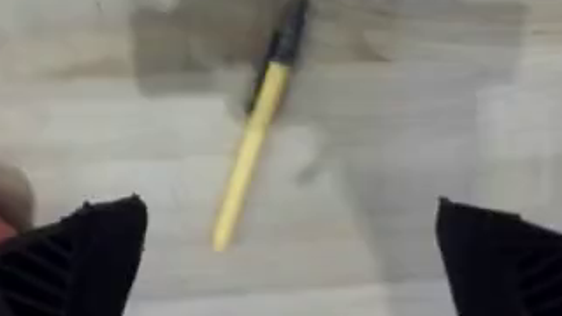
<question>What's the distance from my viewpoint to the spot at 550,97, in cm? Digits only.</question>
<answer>34.0</answer>
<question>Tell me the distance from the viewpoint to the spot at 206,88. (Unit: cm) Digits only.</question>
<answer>32.4</answer>
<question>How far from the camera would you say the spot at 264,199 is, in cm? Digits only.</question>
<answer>35.5</answer>
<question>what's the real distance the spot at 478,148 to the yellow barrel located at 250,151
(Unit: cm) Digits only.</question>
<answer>12.5</answer>
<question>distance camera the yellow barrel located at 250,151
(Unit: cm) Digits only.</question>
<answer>33.6</answer>
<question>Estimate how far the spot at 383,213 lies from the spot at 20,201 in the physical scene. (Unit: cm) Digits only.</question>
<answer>19.9</answer>
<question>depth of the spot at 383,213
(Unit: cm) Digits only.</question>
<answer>36.4</answer>
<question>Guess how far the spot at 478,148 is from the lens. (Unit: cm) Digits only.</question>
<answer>35.0</answer>
